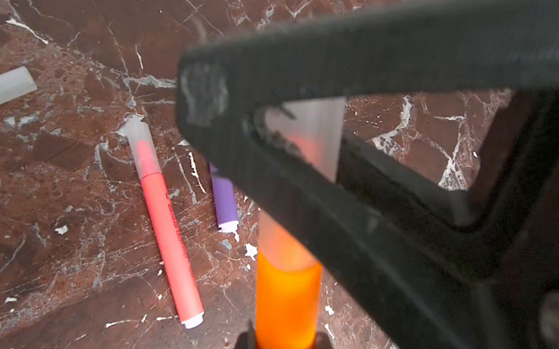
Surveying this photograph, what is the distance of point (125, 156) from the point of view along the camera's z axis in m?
0.250

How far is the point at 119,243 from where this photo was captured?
23.6 cm

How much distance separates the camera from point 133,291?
23.3 centimetres

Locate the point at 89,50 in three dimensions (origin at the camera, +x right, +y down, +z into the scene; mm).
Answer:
(-140, -86, 255)

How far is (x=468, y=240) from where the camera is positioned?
0.232 feet

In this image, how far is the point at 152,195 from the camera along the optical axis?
24.1 cm

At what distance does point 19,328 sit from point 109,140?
11.6cm

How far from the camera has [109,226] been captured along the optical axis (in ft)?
0.772

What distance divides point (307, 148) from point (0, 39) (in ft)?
0.883

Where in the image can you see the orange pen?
(287,302)

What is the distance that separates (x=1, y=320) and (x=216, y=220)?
13.4 cm

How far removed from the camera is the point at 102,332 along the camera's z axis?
0.725 feet

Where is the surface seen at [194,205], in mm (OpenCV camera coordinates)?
(-63, 21, 263)

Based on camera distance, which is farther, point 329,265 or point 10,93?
point 10,93

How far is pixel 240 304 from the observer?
26.1 cm

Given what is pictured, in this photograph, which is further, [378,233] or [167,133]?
[167,133]

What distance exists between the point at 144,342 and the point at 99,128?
0.137 metres

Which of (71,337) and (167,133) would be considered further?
(167,133)
